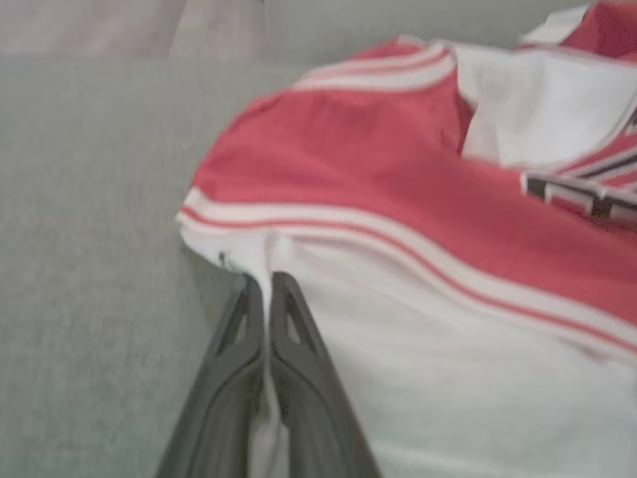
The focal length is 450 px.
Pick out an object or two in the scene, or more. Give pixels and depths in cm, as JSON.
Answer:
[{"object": "jersey", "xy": [411, 204], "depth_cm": 16.5}]

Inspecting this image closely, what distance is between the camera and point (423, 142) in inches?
6.70

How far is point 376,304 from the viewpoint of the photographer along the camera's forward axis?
0.14 metres

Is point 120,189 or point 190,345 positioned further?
point 120,189

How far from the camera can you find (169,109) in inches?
9.18

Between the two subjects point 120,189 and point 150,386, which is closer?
point 150,386

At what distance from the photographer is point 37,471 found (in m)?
0.10

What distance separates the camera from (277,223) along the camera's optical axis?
150 millimetres

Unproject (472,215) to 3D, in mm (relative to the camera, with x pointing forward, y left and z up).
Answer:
(163, -53, 8)

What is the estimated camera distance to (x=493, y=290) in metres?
0.15

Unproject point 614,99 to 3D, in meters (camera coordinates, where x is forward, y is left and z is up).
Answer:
(0.211, -0.130, 0.062)

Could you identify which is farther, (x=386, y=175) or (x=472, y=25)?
(x=472, y=25)

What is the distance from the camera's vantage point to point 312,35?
1.781 ft

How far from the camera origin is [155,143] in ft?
0.67

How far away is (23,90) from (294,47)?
0.41m

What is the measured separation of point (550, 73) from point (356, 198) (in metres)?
0.14

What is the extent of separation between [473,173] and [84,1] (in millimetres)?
1588

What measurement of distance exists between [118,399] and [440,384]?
8.7cm
